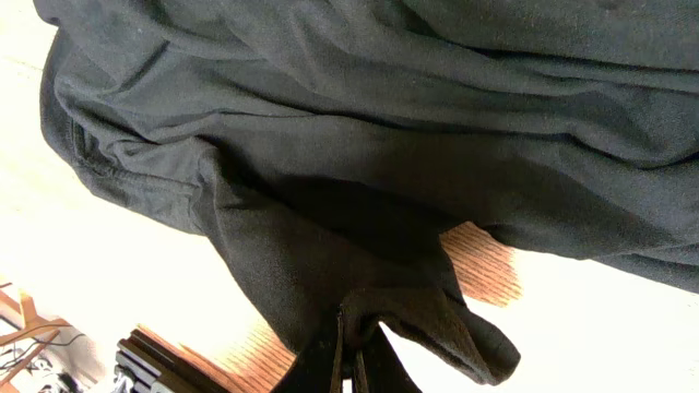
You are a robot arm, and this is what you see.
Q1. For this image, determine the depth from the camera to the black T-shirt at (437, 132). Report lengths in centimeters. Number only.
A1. 16.6

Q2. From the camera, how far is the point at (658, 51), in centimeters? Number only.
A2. 12.4

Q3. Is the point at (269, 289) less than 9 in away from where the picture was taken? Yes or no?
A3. yes

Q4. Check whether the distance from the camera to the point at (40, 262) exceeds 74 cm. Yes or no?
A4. no

